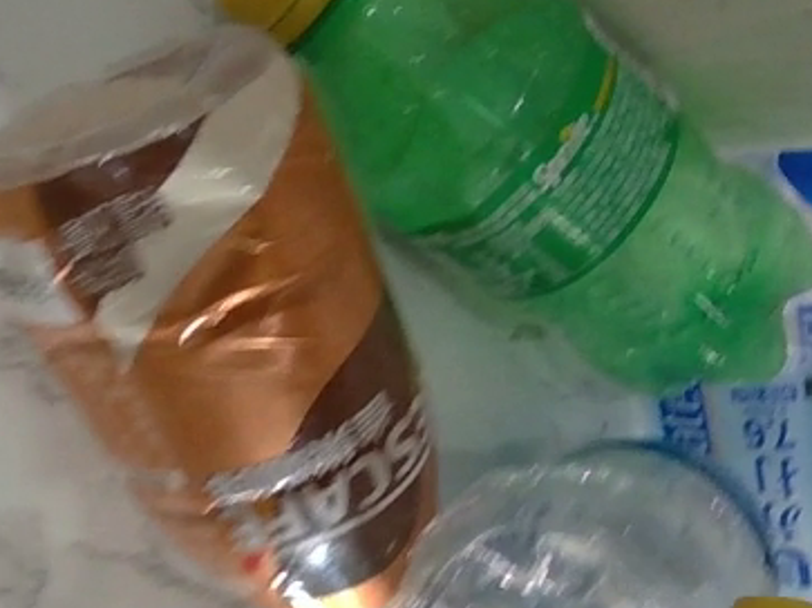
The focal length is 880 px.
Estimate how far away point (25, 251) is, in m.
0.123
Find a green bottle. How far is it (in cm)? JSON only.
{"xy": [506, 141], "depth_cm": 17.0}
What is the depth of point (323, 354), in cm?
13.5
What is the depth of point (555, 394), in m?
0.261
